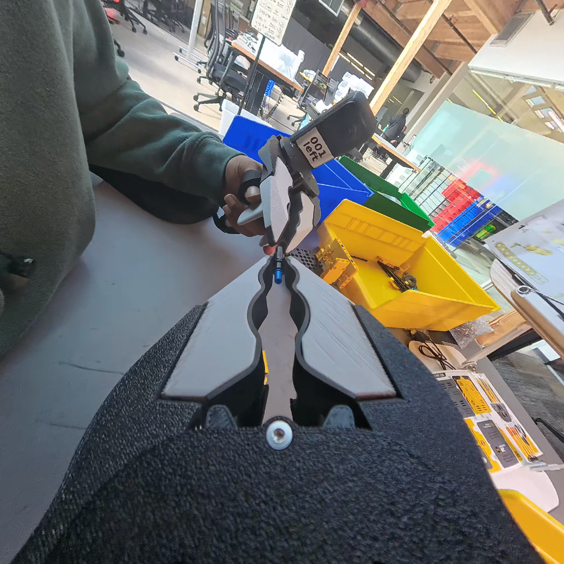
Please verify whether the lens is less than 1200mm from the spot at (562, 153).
No.

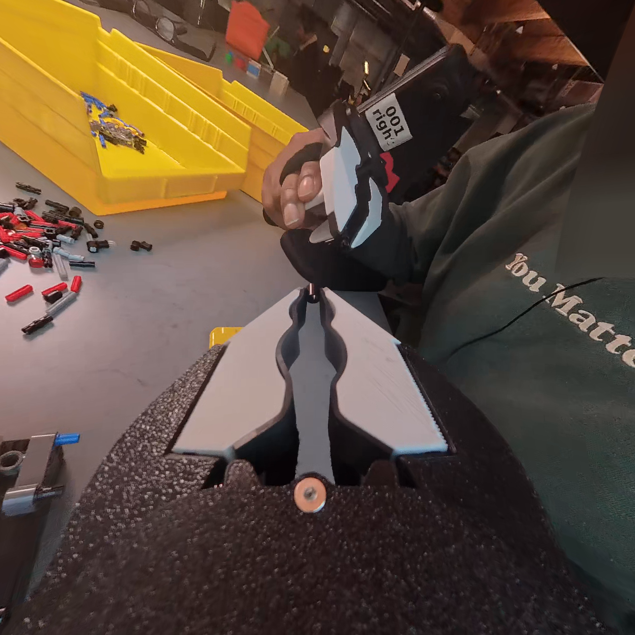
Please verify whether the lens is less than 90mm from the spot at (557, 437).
No.

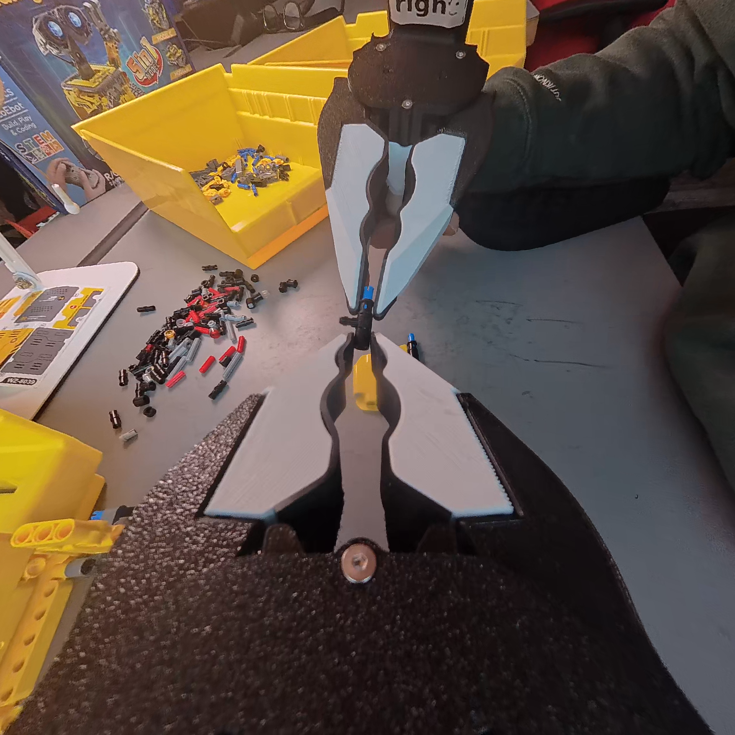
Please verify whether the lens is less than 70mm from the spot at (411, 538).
No.

